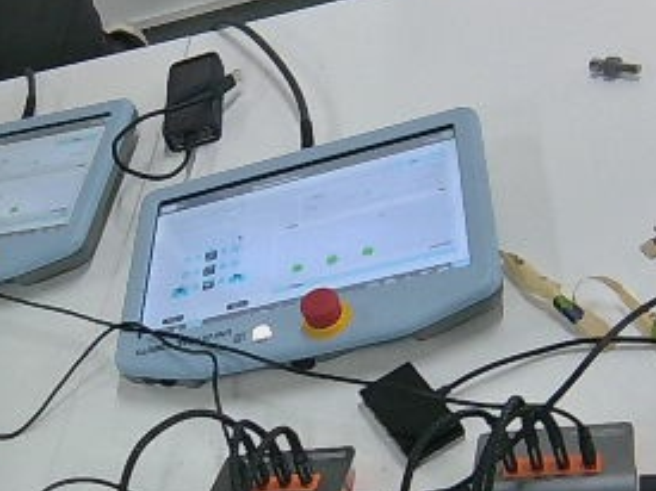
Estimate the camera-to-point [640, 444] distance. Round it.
0.67 m.
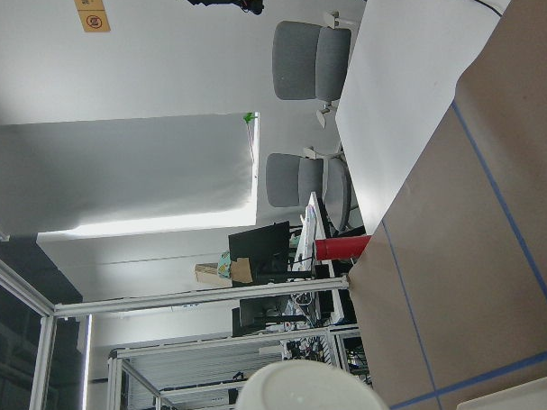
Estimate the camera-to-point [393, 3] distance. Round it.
1.10 m.
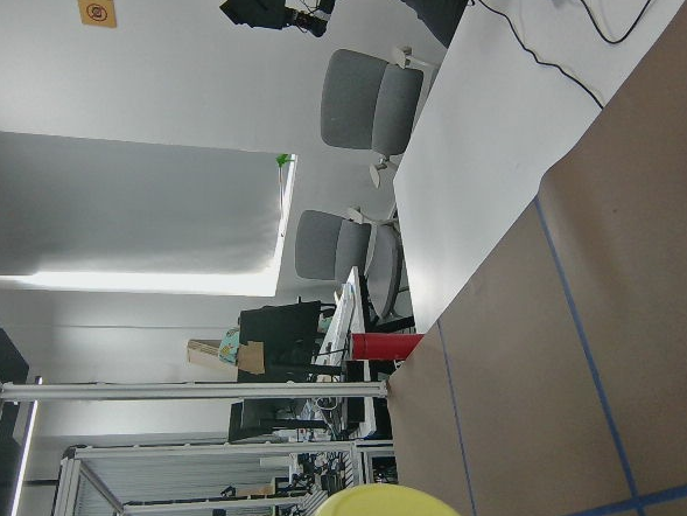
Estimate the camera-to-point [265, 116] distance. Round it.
3.07 m.
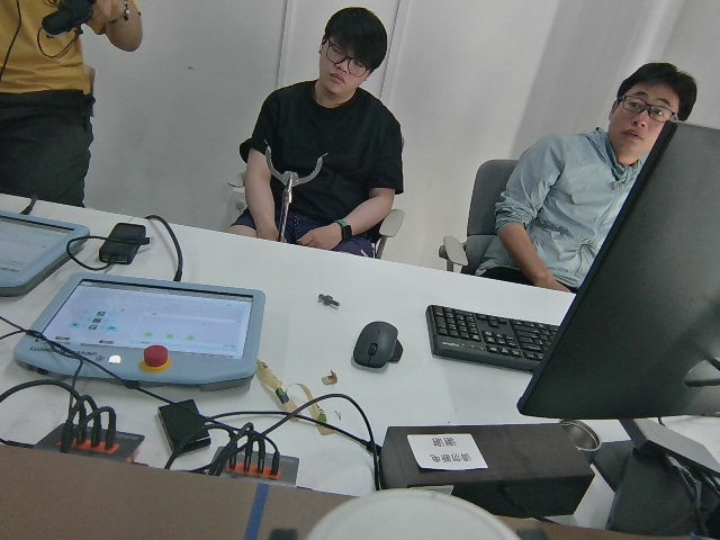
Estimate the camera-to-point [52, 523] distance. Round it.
0.38 m.
